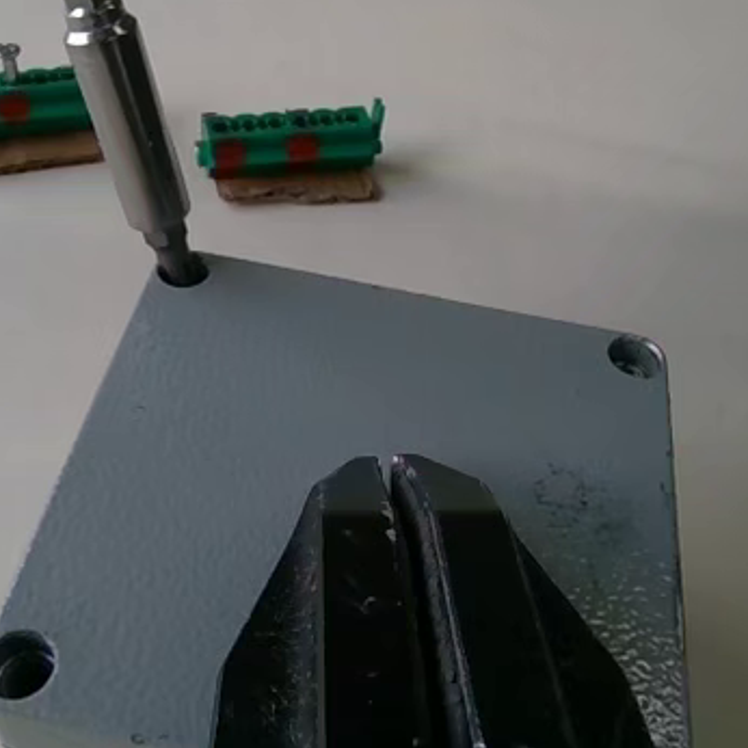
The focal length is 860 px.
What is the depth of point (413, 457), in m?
0.10
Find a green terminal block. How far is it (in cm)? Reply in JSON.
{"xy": [290, 141], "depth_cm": 21.8}
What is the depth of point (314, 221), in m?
0.22
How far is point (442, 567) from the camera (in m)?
0.07
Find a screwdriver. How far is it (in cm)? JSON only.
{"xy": [109, 55], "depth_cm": 10.3}
